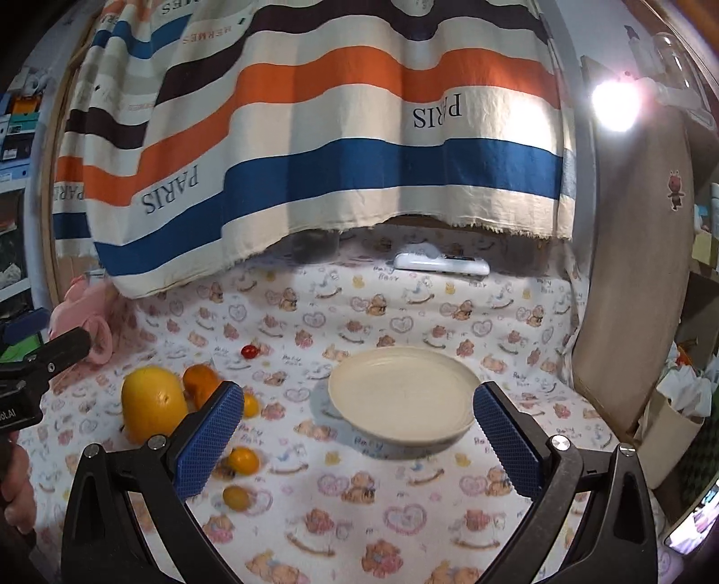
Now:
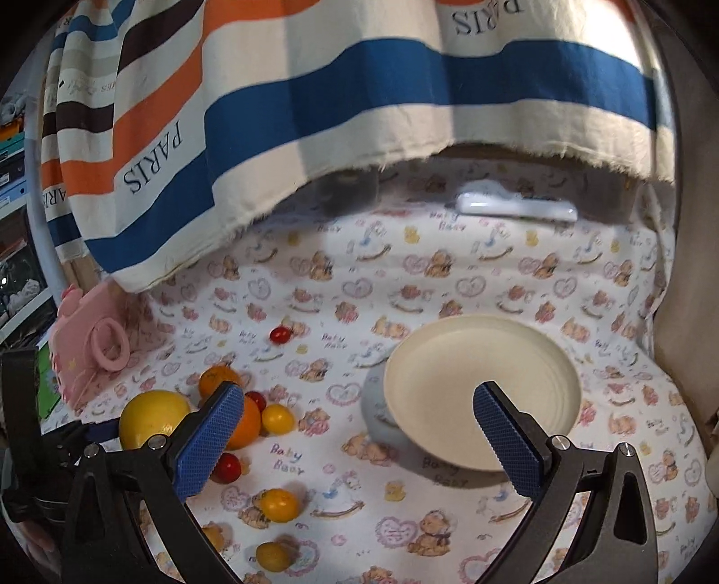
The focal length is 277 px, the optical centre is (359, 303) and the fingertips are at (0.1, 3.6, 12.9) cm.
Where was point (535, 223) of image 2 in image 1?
[454, 277]
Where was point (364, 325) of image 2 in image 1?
[316, 350]
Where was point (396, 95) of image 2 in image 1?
[357, 182]
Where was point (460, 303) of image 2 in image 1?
[393, 337]
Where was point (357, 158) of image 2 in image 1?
[325, 222]
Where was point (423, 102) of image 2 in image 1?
[375, 187]
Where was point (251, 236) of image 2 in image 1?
[238, 270]
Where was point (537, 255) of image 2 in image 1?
[454, 301]
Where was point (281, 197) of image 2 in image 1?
[270, 243]
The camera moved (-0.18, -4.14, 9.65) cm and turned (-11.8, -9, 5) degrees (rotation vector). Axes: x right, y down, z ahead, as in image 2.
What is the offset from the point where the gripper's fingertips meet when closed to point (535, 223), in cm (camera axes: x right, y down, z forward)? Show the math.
Match in image 1: (454, 277)
Lens distortion: too large to triangulate
Depth ≈ 24.1 cm
Right of the camera ≈ 18.6 cm
Down from the camera ≈ -8.4 cm
Offset = (right, down, depth) - fingertips = (18.6, -8.4, 24.1) - (0.1, 3.6, 12.9) = (18.5, -12.0, 11.2) cm
Would the fingertips close on that exact spot? no
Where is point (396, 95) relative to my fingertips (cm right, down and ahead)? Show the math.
Match in image 1: (357, 182)
Lens distortion: too large to triangulate
Depth ≈ 16.7 cm
Right of the camera ≈ 2.8 cm
Down from the camera ≈ -15.9 cm
Offset = (right, down, depth) - fingertips = (2.8, -15.9, 16.7) - (0.1, 3.6, 12.9) = (2.7, -19.5, 3.8) cm
Would the fingertips close on that exact spot? no
